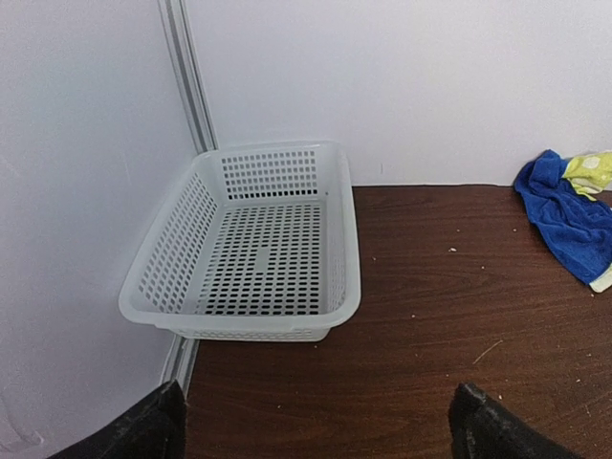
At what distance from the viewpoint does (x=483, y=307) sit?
388mm

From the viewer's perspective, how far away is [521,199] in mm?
546

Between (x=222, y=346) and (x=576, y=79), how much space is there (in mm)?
741

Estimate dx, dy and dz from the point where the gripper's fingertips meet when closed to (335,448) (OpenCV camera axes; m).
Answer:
(0.020, 0.162, 0.191)

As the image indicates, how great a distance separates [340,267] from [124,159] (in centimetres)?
29.0

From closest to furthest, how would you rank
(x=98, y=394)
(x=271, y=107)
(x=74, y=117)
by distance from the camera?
(x=74, y=117) < (x=98, y=394) < (x=271, y=107)

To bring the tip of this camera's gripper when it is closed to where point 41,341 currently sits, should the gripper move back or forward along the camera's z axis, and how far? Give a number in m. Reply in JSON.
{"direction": "forward", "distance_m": 0.104}

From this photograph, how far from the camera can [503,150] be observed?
0.531 m

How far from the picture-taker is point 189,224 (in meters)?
0.474

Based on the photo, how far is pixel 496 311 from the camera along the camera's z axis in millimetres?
380

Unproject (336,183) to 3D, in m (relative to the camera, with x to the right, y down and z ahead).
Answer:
(0.032, -0.082, 0.467)

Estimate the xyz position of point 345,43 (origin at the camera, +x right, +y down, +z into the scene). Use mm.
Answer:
(48, -301, 432)

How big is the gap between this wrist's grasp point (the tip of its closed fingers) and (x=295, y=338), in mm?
270

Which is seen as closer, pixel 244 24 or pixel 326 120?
pixel 244 24

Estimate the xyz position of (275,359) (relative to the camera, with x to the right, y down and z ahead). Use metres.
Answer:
(-0.046, 0.143, 0.365)

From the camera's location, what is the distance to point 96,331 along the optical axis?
276mm

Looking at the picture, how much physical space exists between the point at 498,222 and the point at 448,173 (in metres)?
0.139

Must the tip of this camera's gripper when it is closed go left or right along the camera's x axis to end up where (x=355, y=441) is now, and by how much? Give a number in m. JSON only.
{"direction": "right", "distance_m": 0.041}

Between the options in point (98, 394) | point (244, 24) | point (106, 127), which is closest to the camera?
point (98, 394)

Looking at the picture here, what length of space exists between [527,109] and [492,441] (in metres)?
0.605

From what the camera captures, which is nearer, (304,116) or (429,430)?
(429,430)

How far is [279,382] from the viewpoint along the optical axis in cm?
34.3

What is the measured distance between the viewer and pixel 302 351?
0.370 m

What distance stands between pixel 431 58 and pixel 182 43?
39.4cm

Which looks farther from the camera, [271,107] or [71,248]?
[271,107]

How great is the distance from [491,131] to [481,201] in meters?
0.133

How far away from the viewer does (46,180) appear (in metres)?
0.213
